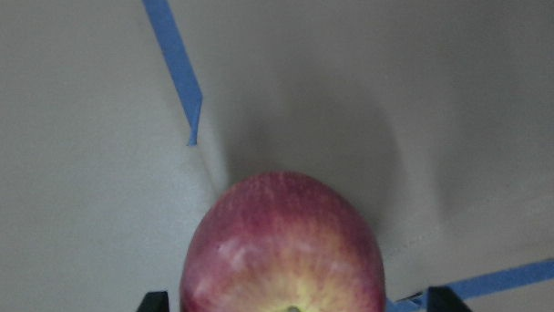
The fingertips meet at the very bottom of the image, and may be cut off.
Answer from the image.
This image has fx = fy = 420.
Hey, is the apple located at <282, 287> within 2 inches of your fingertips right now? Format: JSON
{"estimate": true}
